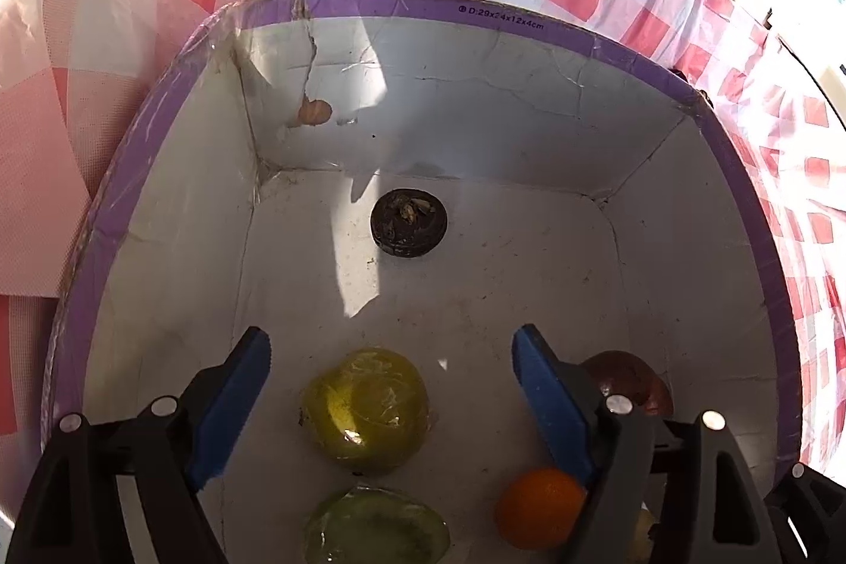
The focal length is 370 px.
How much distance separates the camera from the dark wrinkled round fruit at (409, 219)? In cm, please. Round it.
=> around 18 cm
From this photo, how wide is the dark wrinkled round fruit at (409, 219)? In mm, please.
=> around 40 mm
